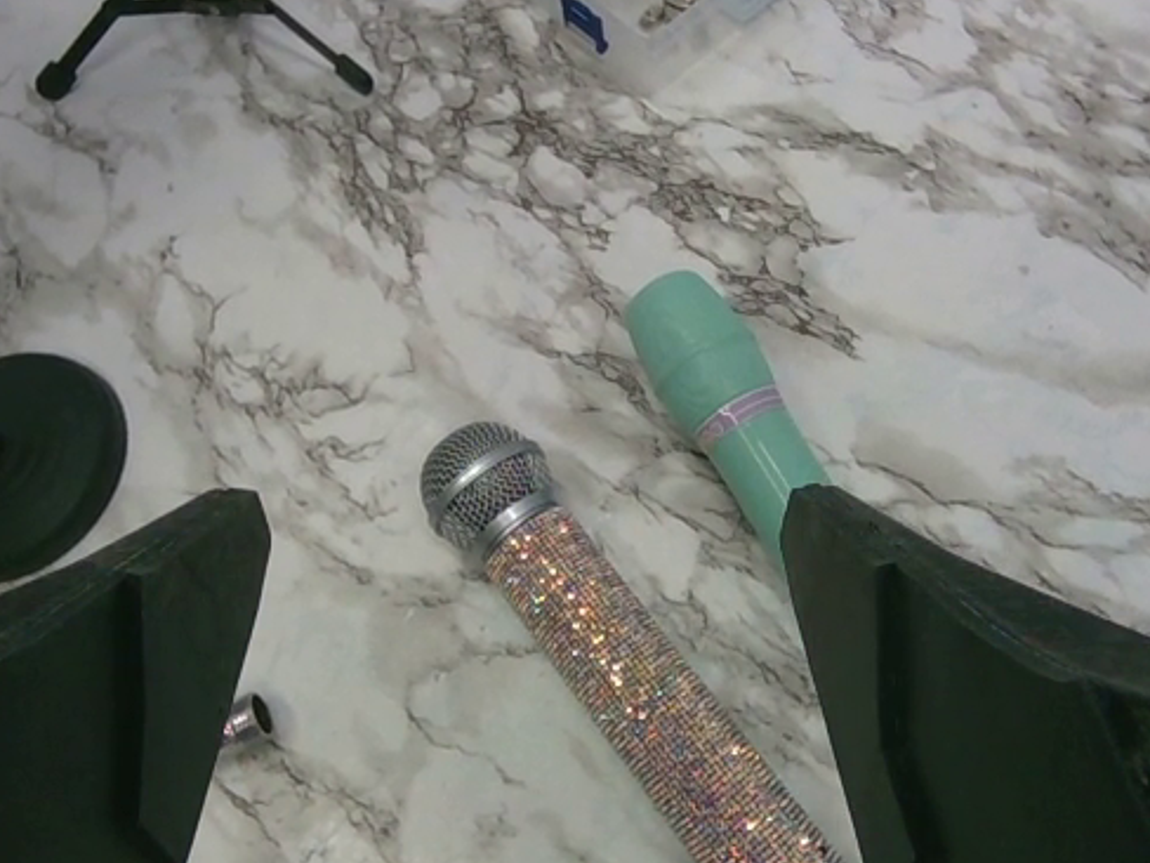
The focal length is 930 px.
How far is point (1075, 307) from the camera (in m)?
0.380
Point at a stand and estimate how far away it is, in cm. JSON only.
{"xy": [12, 460], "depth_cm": 41.3}
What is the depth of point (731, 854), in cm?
29.3
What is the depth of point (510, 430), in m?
0.362
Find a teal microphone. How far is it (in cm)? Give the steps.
Position in the image: (708, 371)
Edges: (692, 440), (777, 389)
Apparent size = √((777 - 692)² + (440 - 389)²) = 99 px
Actual size ≈ 3.7 cm
Depth = focal length × actual size / apparent size = 930 × 3.7 / 99 = 34.8 cm
